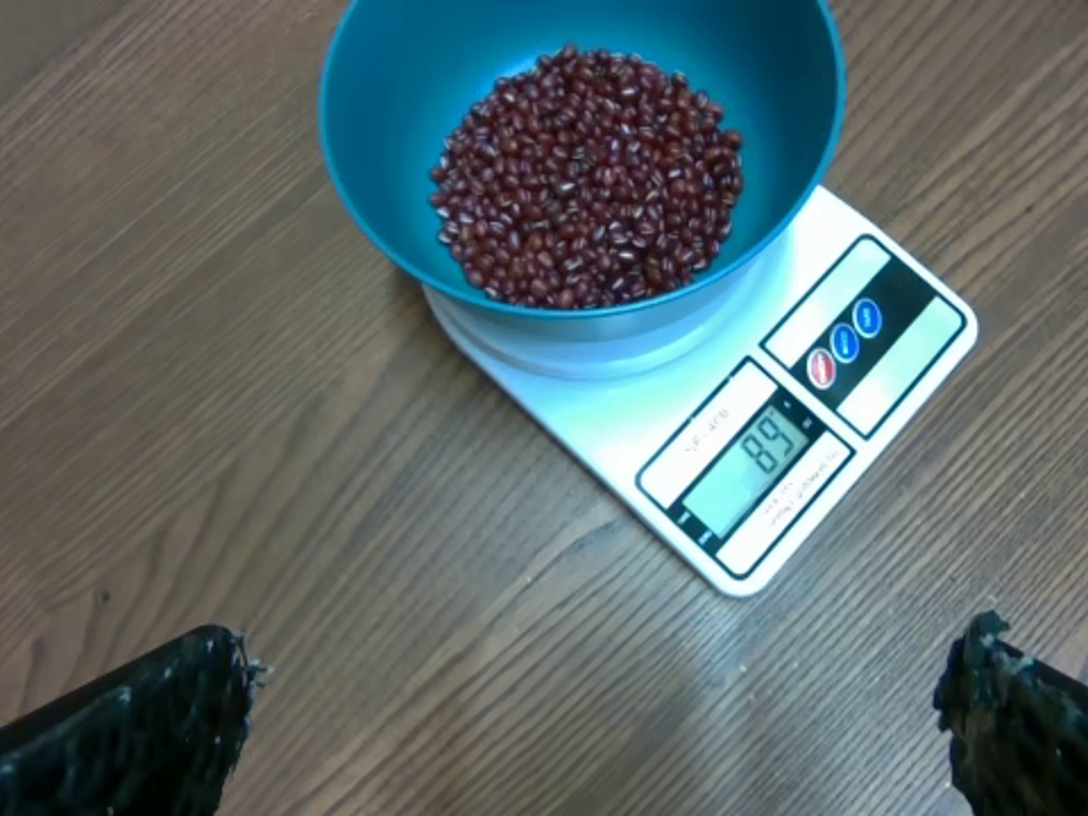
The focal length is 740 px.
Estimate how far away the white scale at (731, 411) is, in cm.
30.6
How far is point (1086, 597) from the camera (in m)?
0.275
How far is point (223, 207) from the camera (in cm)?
34.5
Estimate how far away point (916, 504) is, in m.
0.288
